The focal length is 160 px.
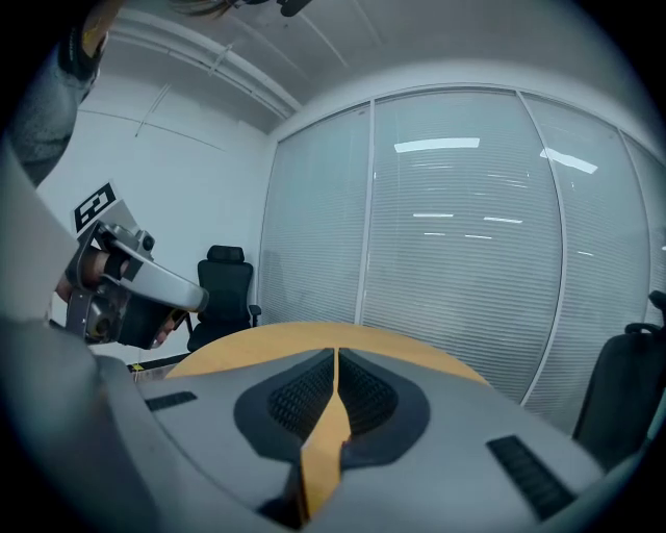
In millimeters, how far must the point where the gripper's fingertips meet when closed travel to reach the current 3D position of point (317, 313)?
1040

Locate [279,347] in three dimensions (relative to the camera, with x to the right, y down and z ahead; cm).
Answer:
(-20.6, 30.6, 55.8)

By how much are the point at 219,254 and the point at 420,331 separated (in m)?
1.719

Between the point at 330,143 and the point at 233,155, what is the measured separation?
1093 millimetres

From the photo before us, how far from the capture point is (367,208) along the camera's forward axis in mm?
906

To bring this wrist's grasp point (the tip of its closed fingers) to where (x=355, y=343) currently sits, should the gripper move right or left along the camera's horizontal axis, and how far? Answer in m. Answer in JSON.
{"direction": "right", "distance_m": 0.107}

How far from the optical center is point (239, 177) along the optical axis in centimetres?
142.9

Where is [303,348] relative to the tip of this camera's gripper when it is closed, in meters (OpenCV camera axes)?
(-0.107, 0.259, 0.465)

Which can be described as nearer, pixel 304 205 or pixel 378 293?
pixel 378 293

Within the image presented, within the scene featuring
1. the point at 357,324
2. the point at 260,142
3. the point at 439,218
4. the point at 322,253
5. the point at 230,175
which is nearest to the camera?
the point at 439,218

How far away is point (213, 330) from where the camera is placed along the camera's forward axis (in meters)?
1.066

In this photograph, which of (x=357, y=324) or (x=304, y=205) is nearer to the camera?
(x=357, y=324)

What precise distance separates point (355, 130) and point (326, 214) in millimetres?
697

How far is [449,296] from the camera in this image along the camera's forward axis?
2.226 ft

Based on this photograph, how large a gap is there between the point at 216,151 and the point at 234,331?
1.753 m

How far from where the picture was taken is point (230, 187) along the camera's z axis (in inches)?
54.13

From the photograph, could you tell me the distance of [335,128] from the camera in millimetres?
1047

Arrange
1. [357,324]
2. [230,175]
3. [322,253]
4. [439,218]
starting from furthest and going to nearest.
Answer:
[230,175] → [322,253] → [357,324] → [439,218]

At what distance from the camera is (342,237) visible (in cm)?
100.7

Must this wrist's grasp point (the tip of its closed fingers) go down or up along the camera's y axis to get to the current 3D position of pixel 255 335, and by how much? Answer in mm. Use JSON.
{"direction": "down", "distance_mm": 240}

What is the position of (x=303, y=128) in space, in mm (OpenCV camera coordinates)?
(-287, -1366, 1236)

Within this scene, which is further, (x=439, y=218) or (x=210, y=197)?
(x=210, y=197)

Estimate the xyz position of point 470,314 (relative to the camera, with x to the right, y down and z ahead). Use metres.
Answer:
(0.678, 0.229, 0.613)

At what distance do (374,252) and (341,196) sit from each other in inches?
17.73

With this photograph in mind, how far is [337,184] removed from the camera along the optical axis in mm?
1034

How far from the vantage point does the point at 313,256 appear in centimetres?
113.3

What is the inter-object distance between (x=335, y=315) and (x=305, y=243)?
1.897 feet
